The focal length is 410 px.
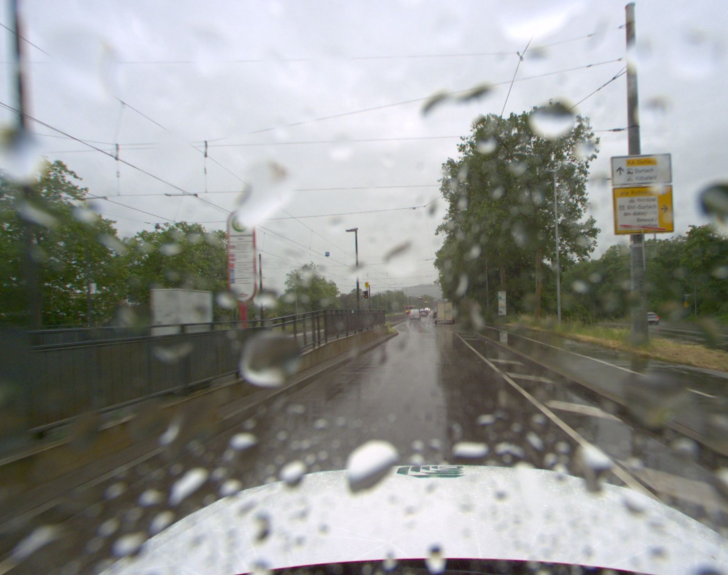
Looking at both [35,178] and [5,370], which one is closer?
[35,178]

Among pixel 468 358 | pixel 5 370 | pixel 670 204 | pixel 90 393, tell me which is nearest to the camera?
pixel 90 393

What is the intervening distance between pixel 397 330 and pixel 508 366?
14.8 m

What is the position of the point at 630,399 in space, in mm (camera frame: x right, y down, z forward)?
(3976, 1650, 5439)

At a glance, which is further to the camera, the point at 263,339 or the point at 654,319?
the point at 654,319

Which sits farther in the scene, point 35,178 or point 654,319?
point 654,319

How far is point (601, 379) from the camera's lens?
7.25m

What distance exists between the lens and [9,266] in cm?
3534

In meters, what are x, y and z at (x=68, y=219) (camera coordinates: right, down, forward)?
(-20.73, -4.73, 33.18)

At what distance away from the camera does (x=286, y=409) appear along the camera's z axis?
6.42 m

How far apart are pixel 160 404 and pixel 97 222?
3786 centimetres

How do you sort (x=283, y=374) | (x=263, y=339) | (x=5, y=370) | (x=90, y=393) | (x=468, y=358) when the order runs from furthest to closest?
(x=468, y=358)
(x=5, y=370)
(x=283, y=374)
(x=263, y=339)
(x=90, y=393)

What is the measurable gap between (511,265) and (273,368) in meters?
33.6

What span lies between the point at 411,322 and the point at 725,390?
165 feet

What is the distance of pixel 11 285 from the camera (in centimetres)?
3317

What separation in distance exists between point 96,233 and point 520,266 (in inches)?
1586

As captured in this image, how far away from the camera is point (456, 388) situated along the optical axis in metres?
7.68

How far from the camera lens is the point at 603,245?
1255cm

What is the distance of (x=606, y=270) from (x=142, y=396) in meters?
13.8

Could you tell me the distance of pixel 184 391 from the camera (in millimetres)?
5849

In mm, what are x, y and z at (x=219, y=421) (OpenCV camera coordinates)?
(-1811, 1712, 5486)

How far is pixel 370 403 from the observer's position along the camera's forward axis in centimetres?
664

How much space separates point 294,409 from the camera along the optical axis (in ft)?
21.1
